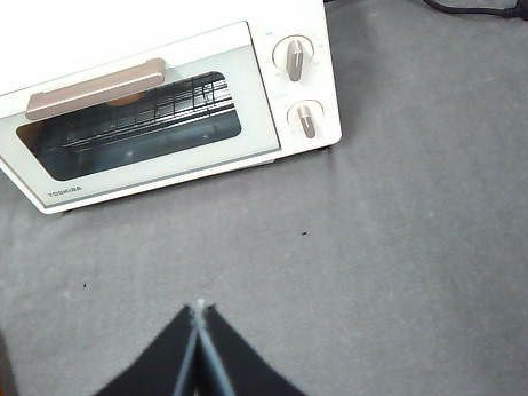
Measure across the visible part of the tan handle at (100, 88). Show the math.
Physical size ≈ 12.9 cm
Edge pixels: (26, 111), (163, 70)
Size in pixels = √((163 − 26)² + (111 − 70)²) = 143 px
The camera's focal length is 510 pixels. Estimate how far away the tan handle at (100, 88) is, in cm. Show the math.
Depth = focal length × physical size / size in pixels = 510 × 12.9 / 143 = 46.0 cm
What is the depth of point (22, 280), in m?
0.60
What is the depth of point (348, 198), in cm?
53.9
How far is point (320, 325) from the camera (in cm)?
46.7
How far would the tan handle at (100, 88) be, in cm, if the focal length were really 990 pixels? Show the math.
Depth = focal length × physical size / size in pixels = 990 × 12.9 / 143 = 89.3 cm
